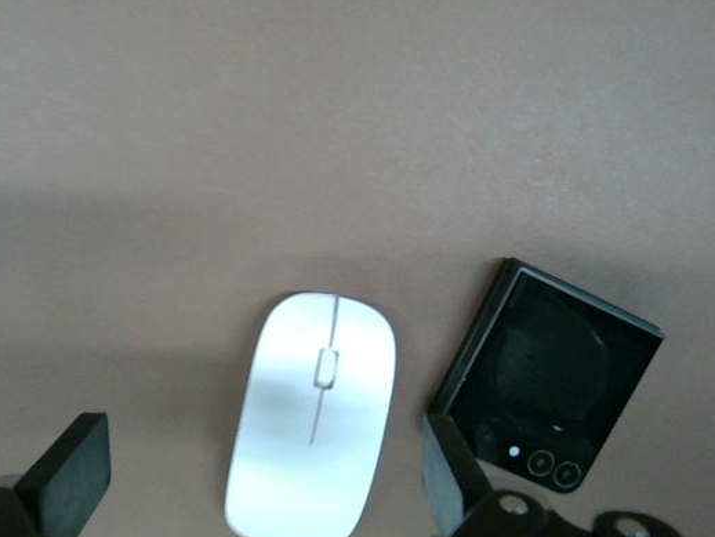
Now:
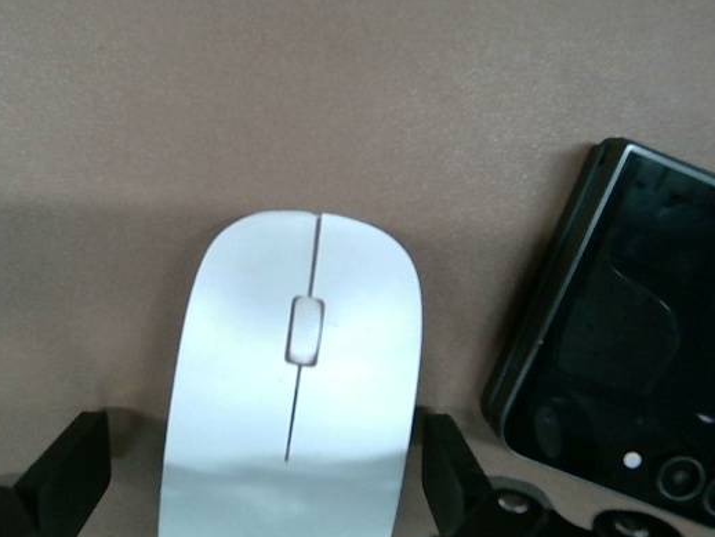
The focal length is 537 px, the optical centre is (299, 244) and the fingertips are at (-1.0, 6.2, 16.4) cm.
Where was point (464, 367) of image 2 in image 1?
[417, 391]
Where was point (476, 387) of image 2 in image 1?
[424, 403]
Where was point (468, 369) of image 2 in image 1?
[419, 392]
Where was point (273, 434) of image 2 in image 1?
[304, 429]
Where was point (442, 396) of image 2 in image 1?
[403, 407]
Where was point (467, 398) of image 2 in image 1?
[418, 409]
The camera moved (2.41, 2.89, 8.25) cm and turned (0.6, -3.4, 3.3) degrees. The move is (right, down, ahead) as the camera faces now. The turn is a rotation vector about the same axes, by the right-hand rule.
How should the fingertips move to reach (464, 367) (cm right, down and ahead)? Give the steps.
In image 1: (417, 391)
Lens distortion: small
Corrected for the turn = (417, 391) rotated by (-0.6, 3.4, -3.3) degrees = (460, 391)
Disparity in y = 391 − 367 = 24 px
Pixels from centre = 391 − 244 = 147 px
Depth = (focal length × move down − pixels from centre × move ahead) / disparity = (537 × 2.89 − 147 × 8.25) / 24 = (1551.93 − 1212.75) / 24 = 339.18 / 24 = 14.1 cm
Right of the camera = (x − centre x) × depth / focal length = (464 − 299) × 14.1 / 537 = 4.3 cm
Down from the camera = (y − centre y) × depth / focal length = (367 − 244) × 14.1 / 537 = 3.2 cm
From the fingertips = (right, down, depth) − fingertips = (4.3, 3.2, 14.1) − (-1.0, 6.2, 16.4) = (5.3, -3.0, -2.3) cm
Between the fingers? no
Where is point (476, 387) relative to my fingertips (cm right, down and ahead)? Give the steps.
In image 1: (424, 403)
Lens distortion: small
Corrected for the turn = (424, 403) rotated by (-0.6, 3.4, -3.3) degrees = (468, 403)
Disparity in y = 403 − 387 = 16 px
Pixels from centre = 403 − 244 = 159 px
Depth = (focal length × move down − pixels from centre × move ahead) / disparity = (537 × 2.89 − 159 × 8.25) / 16 = (1551.93 − 1311.75) / 16 = 240.18 / 16 = 15.0 cm
Right of the camera = (x − centre x) × depth / focal length = (476 − 299) × 15.0 / 537 = 4.9 cm
Down from the camera = (y − centre y) × depth / focal length = (387 − 244) × 15.0 / 537 = 4.0 cm
From the fingertips = (right, down, depth) − fingertips = (4.9, 4.0, 15.0) − (-1.0, 6.2, 16.4) = (5.9, -2.2, -1.4) cm
Between the fingers? no
